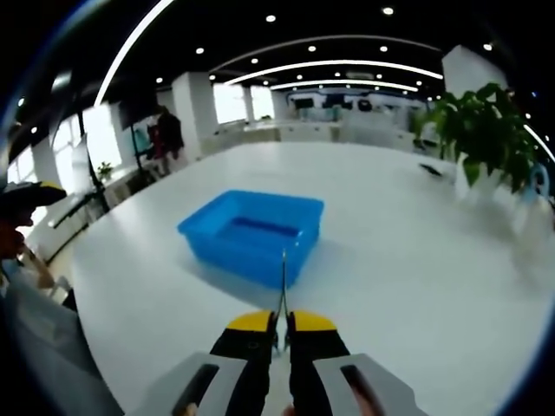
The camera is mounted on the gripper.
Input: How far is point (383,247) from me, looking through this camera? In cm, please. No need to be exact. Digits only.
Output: 23
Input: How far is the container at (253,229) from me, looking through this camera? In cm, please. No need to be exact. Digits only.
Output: 29
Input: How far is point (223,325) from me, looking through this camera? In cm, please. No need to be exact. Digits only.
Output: 16
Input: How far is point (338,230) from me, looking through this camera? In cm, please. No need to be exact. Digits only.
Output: 27
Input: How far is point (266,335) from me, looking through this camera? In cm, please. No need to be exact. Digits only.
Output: 7
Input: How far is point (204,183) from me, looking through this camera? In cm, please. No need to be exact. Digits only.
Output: 54
